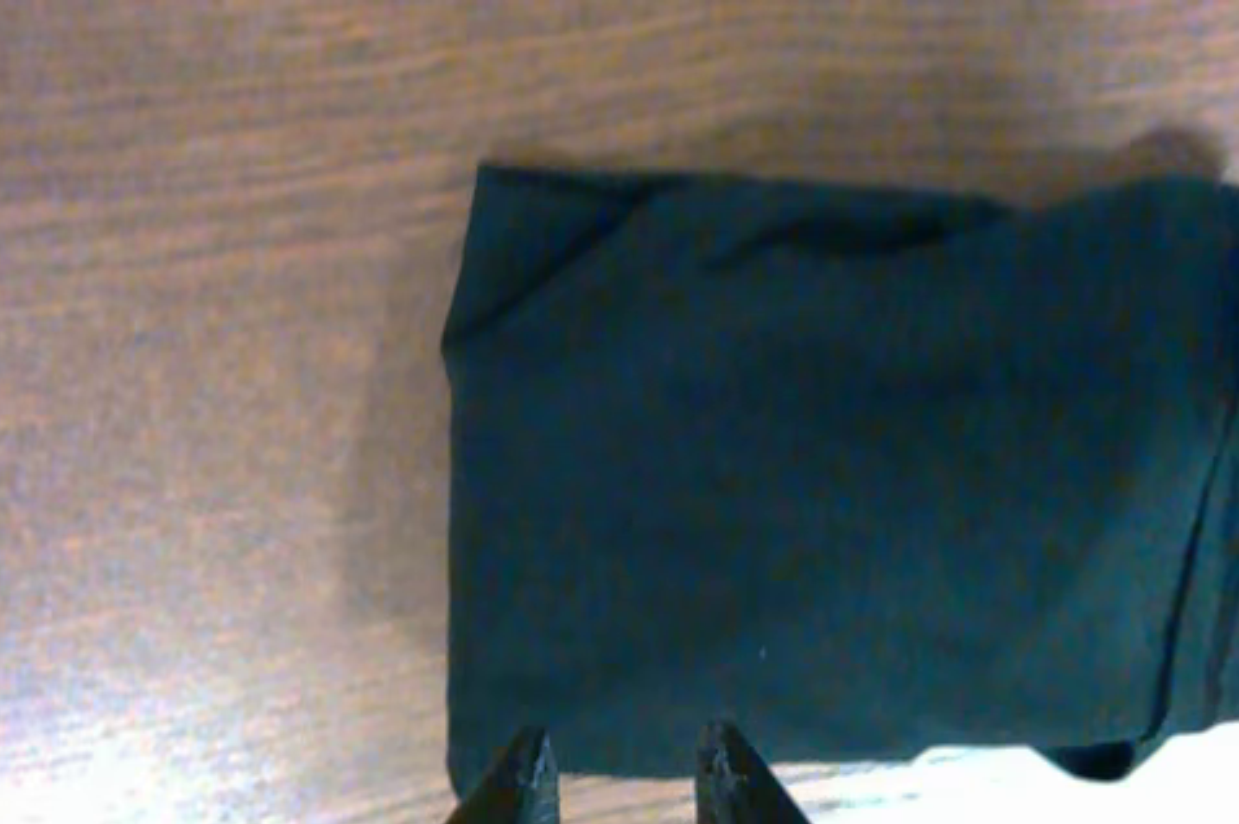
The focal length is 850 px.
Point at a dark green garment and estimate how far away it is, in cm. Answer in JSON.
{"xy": [939, 467], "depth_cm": 17.2}
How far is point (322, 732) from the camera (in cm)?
21.0
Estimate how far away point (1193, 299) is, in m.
0.182
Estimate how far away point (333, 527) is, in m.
0.201
